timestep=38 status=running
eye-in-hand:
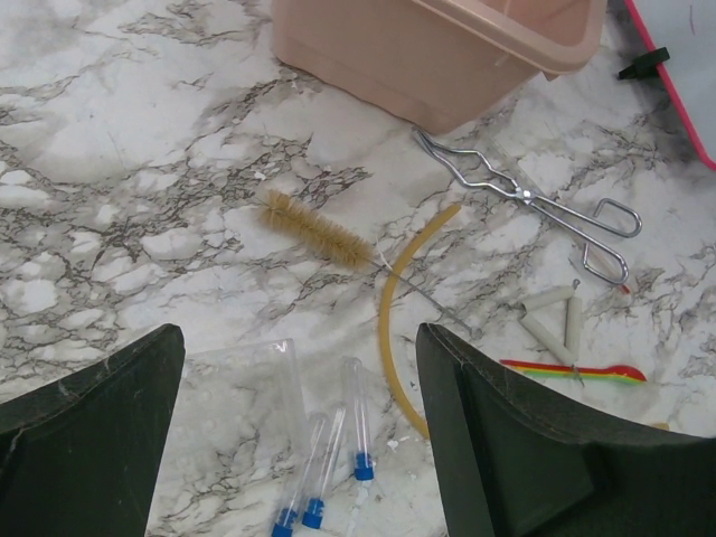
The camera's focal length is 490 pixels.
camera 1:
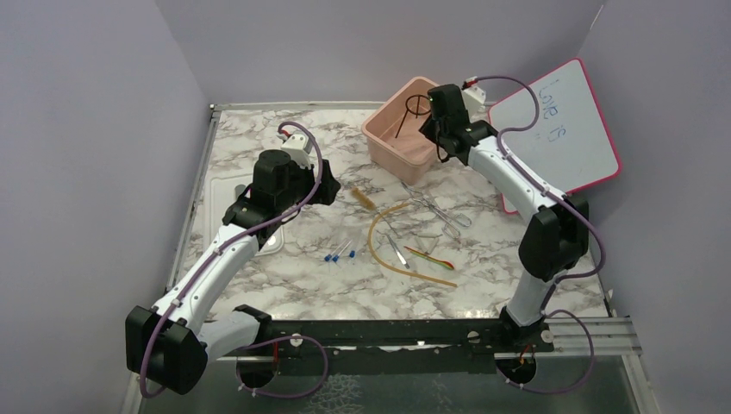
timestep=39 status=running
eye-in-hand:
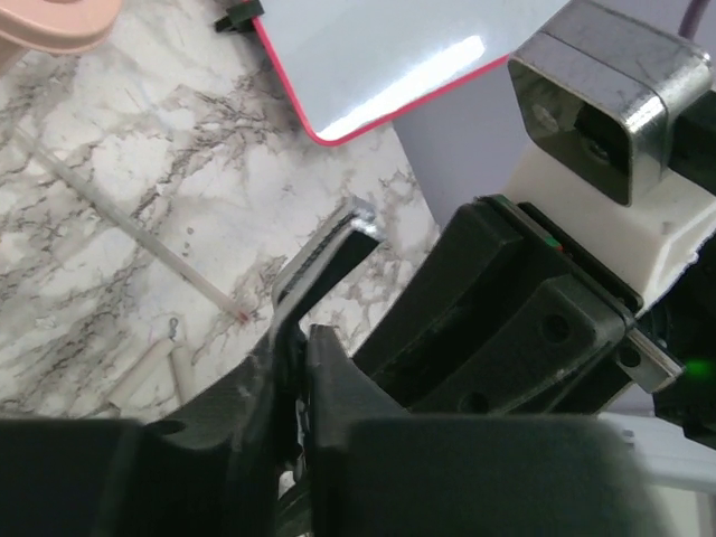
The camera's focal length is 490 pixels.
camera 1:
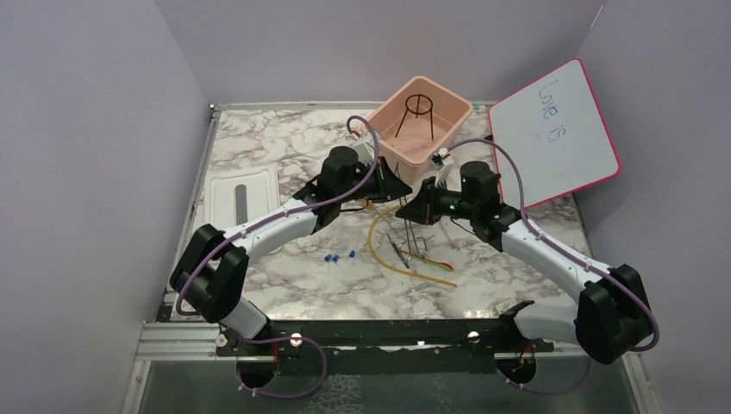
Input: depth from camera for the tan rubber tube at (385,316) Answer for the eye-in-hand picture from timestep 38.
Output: 0.372 metres
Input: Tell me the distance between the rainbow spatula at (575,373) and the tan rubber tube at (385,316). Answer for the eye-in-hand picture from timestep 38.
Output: 0.179 metres
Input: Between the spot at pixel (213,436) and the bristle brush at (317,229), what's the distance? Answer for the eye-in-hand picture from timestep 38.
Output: 0.159 metres
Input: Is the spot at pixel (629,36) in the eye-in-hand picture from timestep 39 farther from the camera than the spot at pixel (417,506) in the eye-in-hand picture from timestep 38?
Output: no
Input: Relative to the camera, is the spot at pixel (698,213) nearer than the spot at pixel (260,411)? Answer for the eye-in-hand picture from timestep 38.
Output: no
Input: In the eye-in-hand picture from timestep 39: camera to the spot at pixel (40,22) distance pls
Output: 0.148 metres
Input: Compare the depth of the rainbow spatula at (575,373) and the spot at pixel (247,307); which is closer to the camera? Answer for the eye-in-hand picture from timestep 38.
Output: the spot at pixel (247,307)
